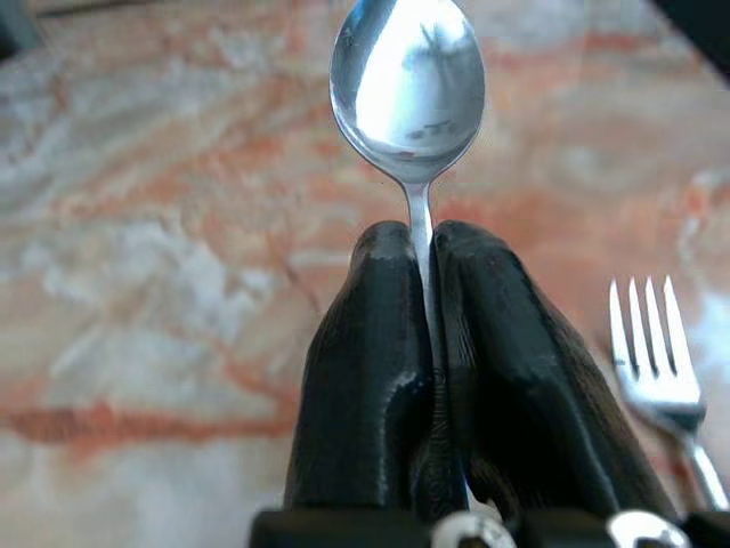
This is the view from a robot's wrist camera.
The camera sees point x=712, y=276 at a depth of 7 in.
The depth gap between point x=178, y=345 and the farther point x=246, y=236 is 2 in.
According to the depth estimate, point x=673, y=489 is 5 in from the camera.
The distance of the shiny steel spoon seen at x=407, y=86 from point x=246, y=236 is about 7 in.
